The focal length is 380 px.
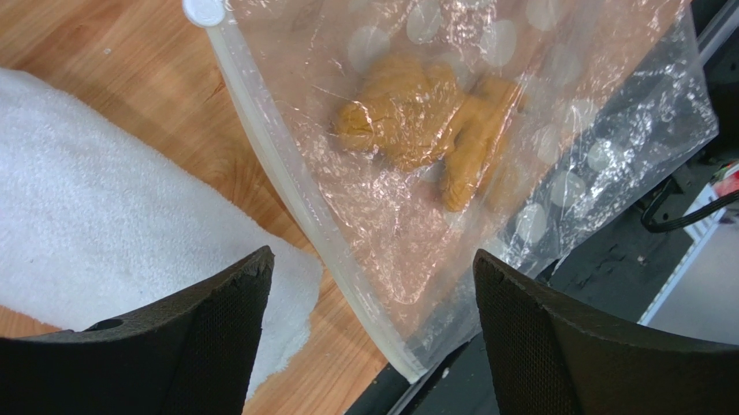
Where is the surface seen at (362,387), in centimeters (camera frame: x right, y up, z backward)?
(-0.9, -12.1, -25.6)

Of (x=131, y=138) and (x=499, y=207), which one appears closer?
(x=131, y=138)

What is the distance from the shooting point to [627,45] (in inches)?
11.83

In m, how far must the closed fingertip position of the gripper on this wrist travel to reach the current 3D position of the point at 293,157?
0.055

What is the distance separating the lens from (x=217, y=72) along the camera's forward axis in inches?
8.47

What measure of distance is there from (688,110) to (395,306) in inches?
11.53

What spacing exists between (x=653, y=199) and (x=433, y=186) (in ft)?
0.655

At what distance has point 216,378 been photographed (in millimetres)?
97

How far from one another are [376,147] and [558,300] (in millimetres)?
168

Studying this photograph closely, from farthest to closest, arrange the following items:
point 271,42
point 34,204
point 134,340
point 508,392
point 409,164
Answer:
1. point 409,164
2. point 271,42
3. point 34,204
4. point 508,392
5. point 134,340

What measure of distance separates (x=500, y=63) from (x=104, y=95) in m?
0.250

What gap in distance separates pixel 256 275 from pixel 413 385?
186 mm

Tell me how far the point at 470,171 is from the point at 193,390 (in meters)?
0.214

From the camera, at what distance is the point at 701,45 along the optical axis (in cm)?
32.7

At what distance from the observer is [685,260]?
0.329 meters

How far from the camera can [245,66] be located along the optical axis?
157 millimetres

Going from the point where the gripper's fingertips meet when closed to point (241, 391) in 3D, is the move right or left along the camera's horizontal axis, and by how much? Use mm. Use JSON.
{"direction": "left", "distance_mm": 41}

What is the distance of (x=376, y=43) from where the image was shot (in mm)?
241

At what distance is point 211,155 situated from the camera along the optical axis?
0.218 m

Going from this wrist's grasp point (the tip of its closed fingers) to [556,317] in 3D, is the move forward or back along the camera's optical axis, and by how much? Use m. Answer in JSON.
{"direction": "back", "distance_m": 0.066}

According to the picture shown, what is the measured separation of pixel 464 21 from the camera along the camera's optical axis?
25.7 cm

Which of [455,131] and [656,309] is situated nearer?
[455,131]

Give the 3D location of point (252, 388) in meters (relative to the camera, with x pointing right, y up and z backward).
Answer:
(-0.056, -0.082, -0.171)

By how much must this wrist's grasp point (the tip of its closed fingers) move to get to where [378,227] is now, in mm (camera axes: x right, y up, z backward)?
(3, 8, -101)

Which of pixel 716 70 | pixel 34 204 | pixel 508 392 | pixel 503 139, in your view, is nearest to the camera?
pixel 508 392

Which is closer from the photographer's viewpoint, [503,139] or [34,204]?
[34,204]

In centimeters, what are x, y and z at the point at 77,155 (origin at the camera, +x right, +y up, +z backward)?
(-12.2, 2.3, -15.1)
